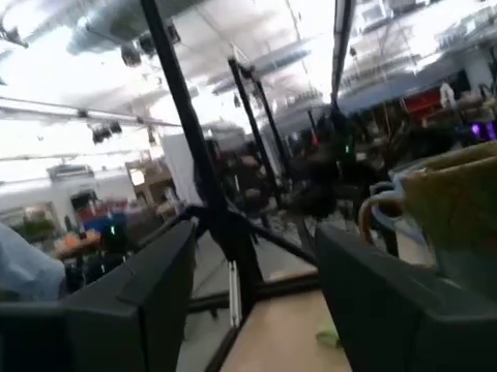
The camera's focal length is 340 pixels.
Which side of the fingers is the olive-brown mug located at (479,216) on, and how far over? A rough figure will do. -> right: 16 cm
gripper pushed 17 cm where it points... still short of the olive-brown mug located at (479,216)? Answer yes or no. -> no
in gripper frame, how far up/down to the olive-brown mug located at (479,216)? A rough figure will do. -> down: 4 cm
